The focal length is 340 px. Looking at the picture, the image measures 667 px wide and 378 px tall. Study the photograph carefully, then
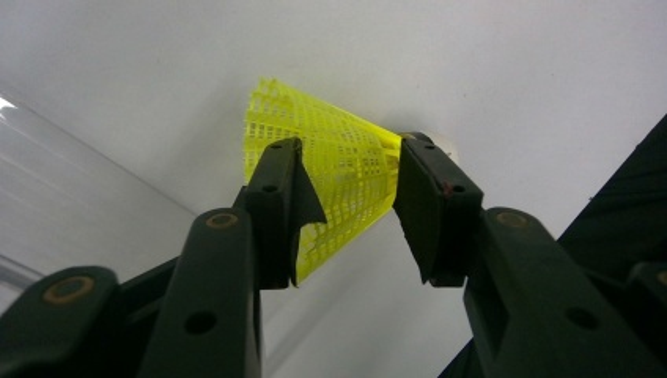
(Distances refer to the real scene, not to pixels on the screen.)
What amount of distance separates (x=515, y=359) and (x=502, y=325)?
0.040 ft

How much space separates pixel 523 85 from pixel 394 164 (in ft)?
0.292

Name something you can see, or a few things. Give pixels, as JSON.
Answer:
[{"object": "mesh skirt", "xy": [346, 166]}]

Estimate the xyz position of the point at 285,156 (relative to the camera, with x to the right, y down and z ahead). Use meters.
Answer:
(-0.014, -0.009, 0.096)

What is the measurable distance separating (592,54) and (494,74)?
54 millimetres

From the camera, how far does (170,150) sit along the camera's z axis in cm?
12.8

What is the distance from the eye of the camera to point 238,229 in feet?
0.242

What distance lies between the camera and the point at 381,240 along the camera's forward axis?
0.527ft

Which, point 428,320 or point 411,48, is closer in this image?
point 411,48

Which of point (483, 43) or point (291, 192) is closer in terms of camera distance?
point (291, 192)

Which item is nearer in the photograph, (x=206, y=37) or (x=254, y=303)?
(x=254, y=303)

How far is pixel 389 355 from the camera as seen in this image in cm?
18.0

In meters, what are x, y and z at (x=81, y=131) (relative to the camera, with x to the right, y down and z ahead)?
(-0.089, -0.020, 0.119)

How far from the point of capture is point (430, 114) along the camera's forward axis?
150 mm

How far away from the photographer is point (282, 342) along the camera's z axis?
162 millimetres

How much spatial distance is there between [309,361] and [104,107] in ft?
0.464

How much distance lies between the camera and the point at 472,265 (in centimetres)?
8.3

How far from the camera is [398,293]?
0.171 m
